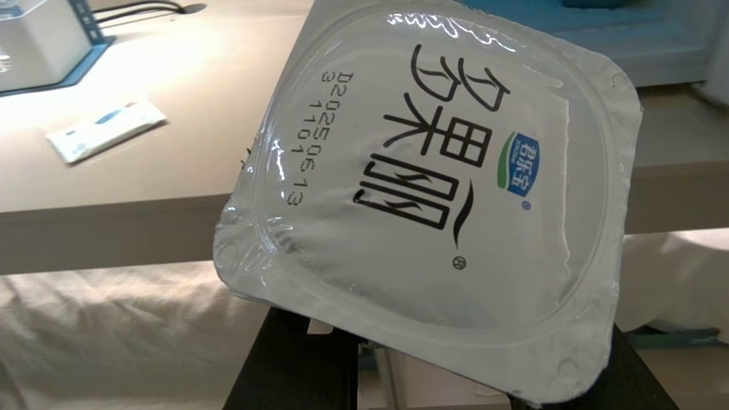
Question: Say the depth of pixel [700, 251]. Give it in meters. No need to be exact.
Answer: 0.66 m

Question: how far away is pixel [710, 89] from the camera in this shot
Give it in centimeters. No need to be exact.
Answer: 47 cm

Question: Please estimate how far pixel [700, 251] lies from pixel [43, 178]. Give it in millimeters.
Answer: 853 mm

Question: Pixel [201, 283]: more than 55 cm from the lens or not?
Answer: Yep

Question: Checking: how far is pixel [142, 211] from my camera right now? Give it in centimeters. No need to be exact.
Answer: 50 cm

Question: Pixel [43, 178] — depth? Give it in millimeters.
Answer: 546 mm

